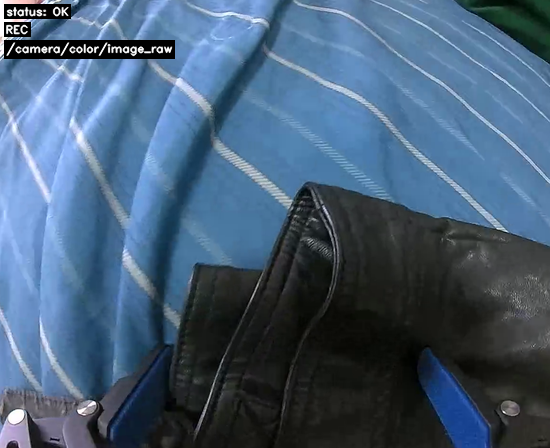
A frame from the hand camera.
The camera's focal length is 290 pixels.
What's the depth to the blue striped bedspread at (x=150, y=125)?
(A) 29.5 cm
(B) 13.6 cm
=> B
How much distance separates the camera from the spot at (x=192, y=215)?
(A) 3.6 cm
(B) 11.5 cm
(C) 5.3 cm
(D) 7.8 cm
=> B
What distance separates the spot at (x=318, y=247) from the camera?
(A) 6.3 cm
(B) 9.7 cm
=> B
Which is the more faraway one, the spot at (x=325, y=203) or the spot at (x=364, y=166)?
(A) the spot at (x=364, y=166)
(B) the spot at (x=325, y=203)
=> A
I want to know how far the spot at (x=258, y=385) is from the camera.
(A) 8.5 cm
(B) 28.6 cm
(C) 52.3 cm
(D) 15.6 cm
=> A
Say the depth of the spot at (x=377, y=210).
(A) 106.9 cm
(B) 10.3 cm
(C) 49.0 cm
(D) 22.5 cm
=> B
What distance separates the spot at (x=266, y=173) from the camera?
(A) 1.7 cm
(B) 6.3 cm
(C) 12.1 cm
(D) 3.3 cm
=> C
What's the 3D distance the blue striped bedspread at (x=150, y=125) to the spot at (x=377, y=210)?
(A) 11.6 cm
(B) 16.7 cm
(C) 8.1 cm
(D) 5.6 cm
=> A
